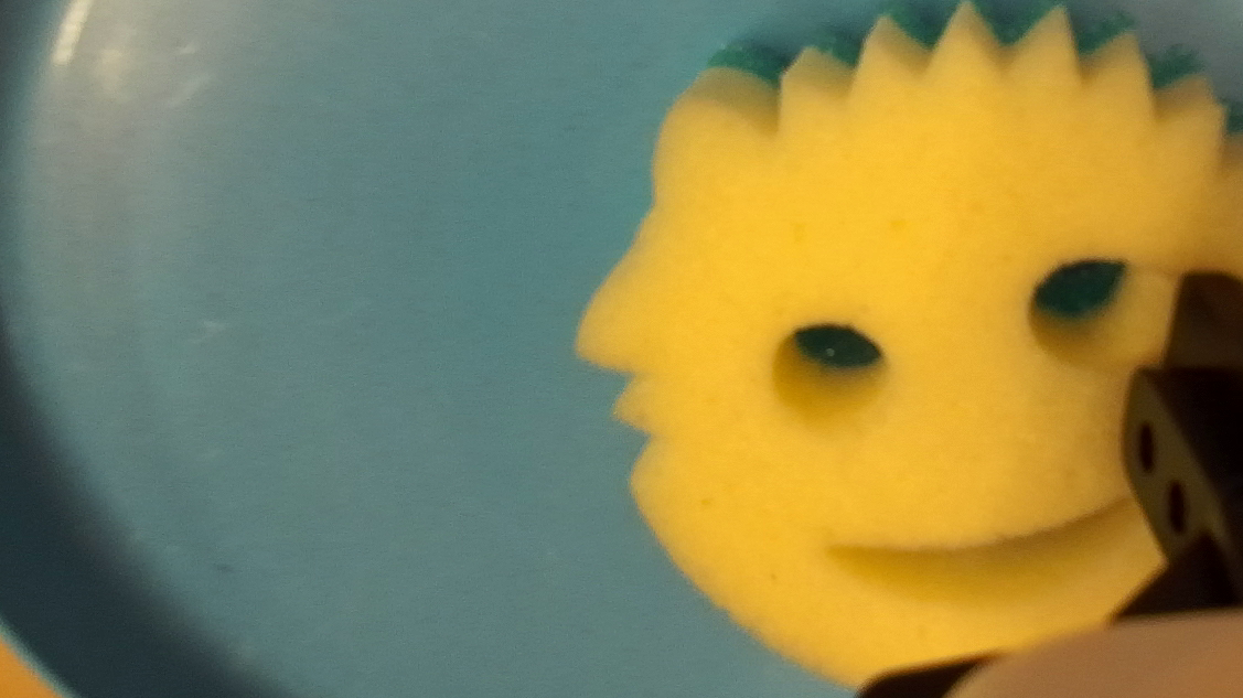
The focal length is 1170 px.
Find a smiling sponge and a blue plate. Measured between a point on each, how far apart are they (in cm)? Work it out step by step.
Smiling sponge: at (877, 311), depth: about 15.3 cm
Blue plate: at (266, 42), depth: about 17.2 cm
Difference in the image plane: about 9.7 cm
Depth difference = 17.2 - 15.3 = 1.9 cm
Total distance = sqrt(difference in the image plane^2 + depth difference^2) = sqrt(9.7^2 + 1.9^2) = 9.9 cm
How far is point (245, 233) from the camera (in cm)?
18.6
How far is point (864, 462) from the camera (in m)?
0.163
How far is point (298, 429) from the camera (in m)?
0.205
